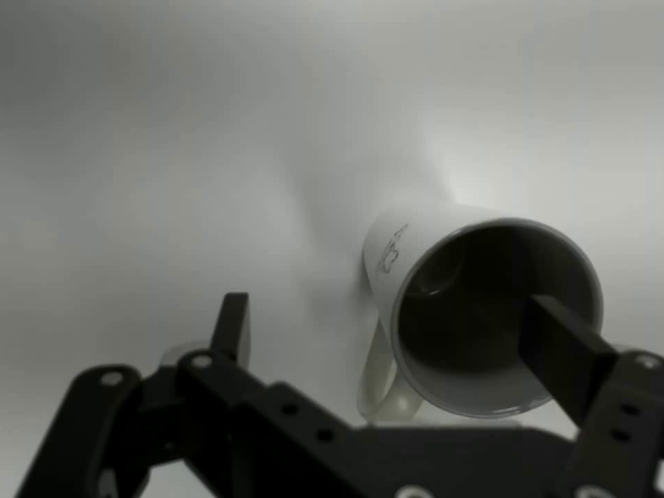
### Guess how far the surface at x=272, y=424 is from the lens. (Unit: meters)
0.087 meters

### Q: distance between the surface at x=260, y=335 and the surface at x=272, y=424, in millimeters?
244 millimeters

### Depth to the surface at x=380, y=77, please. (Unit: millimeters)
299 millimeters

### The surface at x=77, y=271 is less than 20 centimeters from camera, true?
no

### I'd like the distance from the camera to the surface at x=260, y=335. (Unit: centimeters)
32.7 centimeters

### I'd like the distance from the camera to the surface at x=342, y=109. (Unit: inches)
11.8 inches

